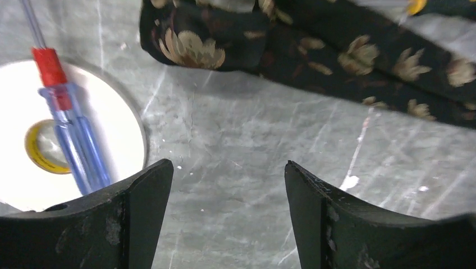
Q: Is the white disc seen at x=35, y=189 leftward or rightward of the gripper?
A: left
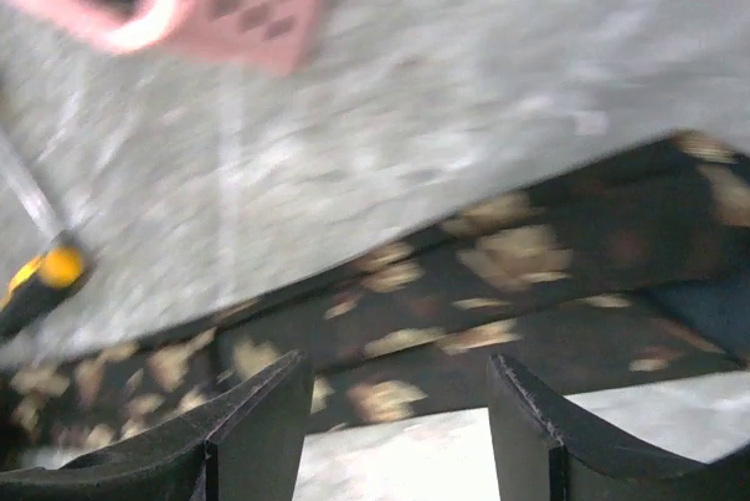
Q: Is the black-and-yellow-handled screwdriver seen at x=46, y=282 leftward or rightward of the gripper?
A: left
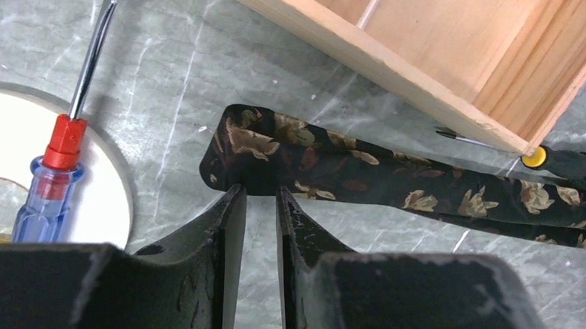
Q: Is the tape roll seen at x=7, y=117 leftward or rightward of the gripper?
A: left
